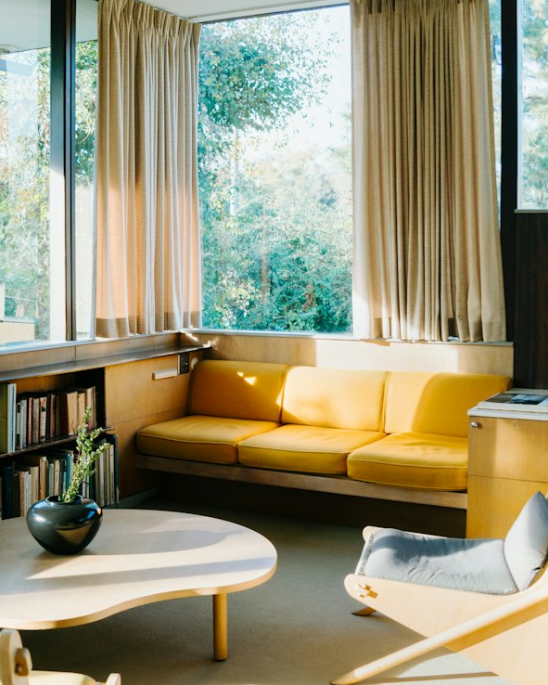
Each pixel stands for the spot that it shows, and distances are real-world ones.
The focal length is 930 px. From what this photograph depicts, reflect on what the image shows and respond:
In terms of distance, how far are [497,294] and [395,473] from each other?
4.02ft

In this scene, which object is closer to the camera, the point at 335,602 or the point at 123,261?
the point at 335,602

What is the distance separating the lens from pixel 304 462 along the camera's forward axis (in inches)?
195

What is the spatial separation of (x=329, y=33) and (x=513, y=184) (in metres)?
1.52

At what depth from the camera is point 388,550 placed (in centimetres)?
348

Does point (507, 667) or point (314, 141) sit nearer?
point (507, 667)

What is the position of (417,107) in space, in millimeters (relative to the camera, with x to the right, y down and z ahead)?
(821, -1343, 5335)

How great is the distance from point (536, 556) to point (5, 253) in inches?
126

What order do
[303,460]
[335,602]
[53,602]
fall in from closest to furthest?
[53,602]
[335,602]
[303,460]

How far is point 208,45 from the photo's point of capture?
20.3ft

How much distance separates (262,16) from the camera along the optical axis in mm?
5955

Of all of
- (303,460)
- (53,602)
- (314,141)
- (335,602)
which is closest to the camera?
(53,602)

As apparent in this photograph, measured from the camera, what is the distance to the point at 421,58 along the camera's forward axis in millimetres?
5327

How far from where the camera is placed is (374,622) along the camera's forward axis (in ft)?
12.4

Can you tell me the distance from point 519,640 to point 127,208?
3483 millimetres

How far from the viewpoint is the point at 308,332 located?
590cm

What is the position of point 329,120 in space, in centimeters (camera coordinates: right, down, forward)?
(34, -137, 576)

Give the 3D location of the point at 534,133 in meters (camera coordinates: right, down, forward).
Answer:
(1.45, -1.17, 5.21)

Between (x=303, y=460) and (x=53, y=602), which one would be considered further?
(x=303, y=460)

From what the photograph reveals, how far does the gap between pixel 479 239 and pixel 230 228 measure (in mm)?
1769

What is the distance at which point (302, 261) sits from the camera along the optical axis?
5.94m

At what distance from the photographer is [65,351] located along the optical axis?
526cm

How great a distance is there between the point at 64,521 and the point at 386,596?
1.17m
